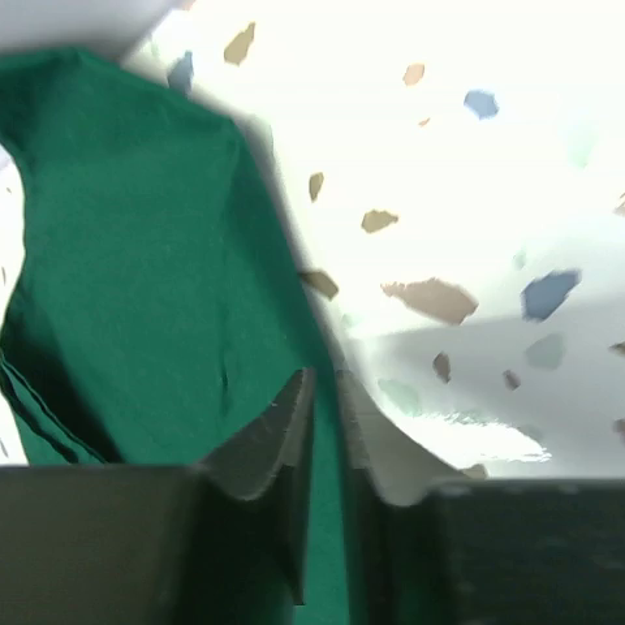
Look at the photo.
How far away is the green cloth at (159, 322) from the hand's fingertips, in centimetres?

10.8

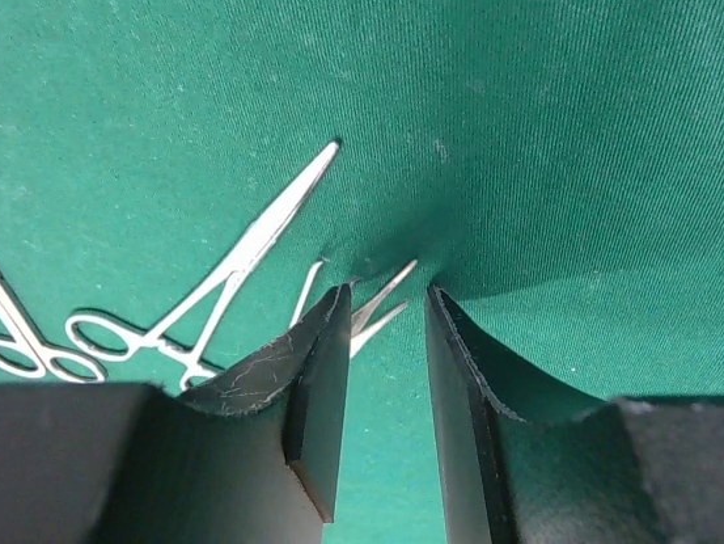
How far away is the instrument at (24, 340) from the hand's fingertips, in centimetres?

16.6

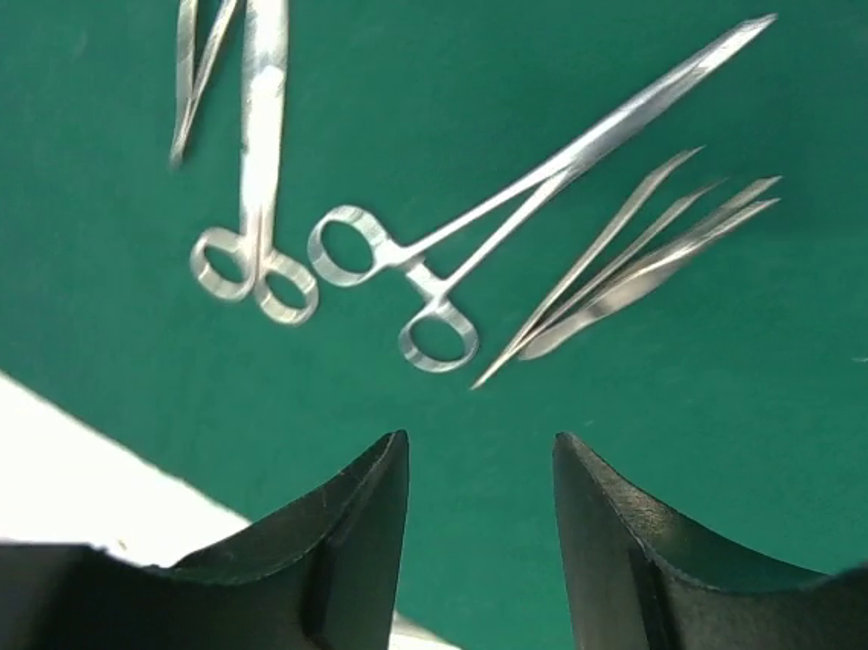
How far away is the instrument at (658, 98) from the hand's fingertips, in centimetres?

10.4

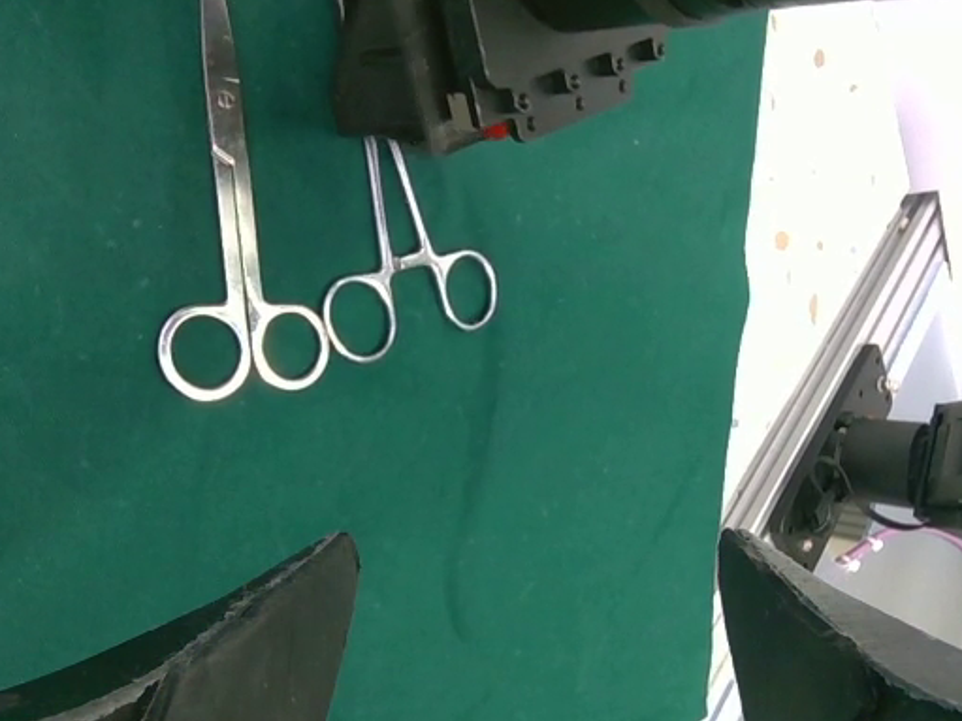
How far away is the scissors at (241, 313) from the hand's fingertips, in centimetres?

13.7

